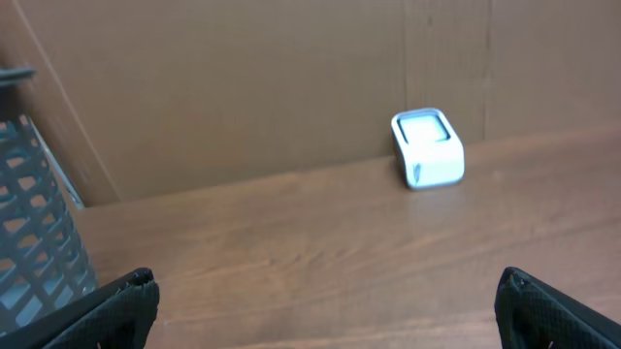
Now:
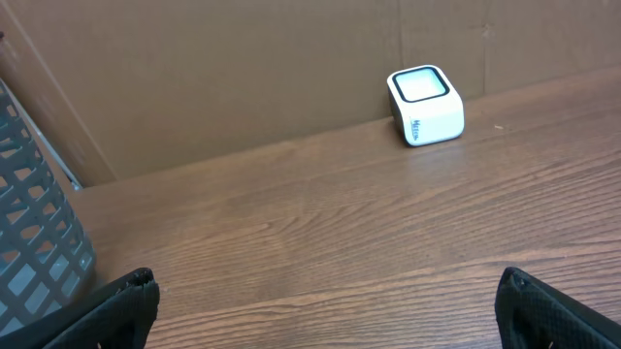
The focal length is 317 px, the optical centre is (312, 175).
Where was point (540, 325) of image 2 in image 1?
on the gripper
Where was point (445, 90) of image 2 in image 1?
[447, 135]
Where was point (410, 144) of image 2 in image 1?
[412, 187]
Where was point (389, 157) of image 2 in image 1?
[391, 198]
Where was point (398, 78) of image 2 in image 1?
[402, 119]
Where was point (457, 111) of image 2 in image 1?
[457, 157]
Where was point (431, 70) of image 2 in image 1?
[434, 113]
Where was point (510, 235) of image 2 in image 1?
hidden
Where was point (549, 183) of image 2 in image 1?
[545, 237]
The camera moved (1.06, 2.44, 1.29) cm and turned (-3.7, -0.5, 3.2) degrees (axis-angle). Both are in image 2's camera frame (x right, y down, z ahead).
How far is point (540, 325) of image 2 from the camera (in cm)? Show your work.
Same point in image 1: it moves with the camera, so can't triangulate
Depth ≈ 6.9 cm
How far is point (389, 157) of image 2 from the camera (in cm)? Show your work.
Same point in image 1: (391, 198)
Lens distortion: small
Without the rotation = (391, 198) rotated by (3.7, 0.5, -3.2) degrees = (394, 173)
Disparity in y = 173 − 157 = 16 px
Pixels from centre = 173 − 175 = -2 px
Depth = (focal length × move down − pixels from centre × move ahead) / disparity = (317 × 2.44 − (-2) × 1.29) / 16 = (773.48 − (-2.58)) / 16 = 776.06 / 16 = 48.5 cm
